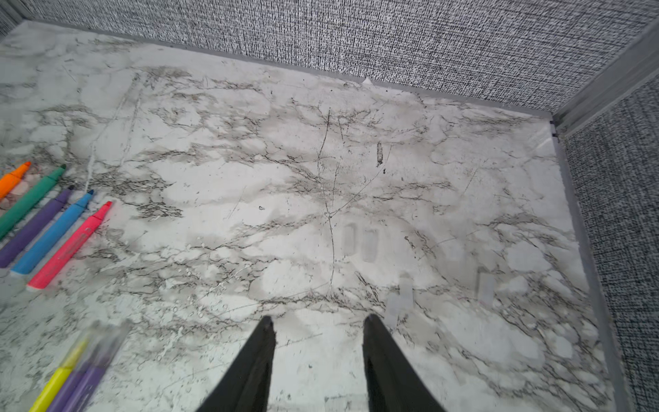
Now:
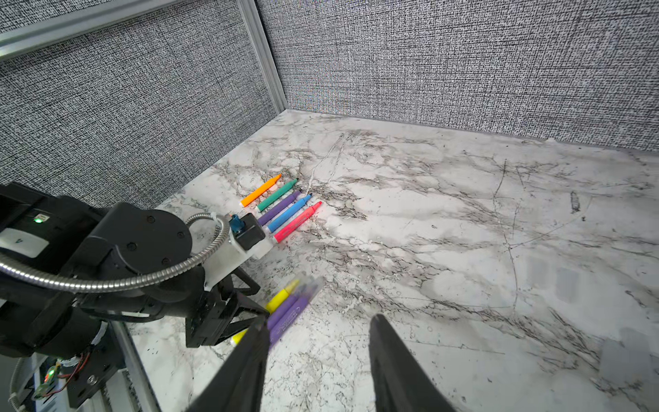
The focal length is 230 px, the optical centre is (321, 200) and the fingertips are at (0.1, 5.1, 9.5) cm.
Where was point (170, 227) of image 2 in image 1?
out of view
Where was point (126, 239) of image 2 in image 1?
out of view
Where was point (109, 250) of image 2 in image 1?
out of view
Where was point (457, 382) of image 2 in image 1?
[283, 383]
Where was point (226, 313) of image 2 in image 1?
out of view
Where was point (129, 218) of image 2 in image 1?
out of view
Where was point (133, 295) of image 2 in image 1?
out of view
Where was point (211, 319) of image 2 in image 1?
out of view
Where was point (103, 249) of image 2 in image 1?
out of view
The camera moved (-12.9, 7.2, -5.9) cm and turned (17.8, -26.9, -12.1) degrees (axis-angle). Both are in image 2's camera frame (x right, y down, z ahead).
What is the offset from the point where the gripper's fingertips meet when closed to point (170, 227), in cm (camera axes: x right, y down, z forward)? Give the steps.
Same point in image 1: out of view, so can't triangulate
Depth ≈ 21.0 cm
Right of the camera ≈ -13.7 cm
Down from the camera ≈ 2.3 cm
From the fingertips = (right, down, depth) - fingertips = (-13.7, 2.3, 21.0) - (0.1, 5.1, 9.5) = (-13.8, -2.8, 11.5) cm
Is that point where the fingertips would close? no
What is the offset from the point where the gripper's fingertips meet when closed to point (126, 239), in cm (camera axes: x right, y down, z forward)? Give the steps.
Same point in image 1: out of view, so can't triangulate
Depth ≈ 18.1 cm
Right of the camera ≈ -15.3 cm
Down from the camera ≈ 2.9 cm
From the fingertips = (right, down, depth) - fingertips = (-15.3, 2.9, 18.1) - (0.1, 5.1, 9.5) = (-15.4, -2.2, 8.6) cm
Is that point where the fingertips would close? no
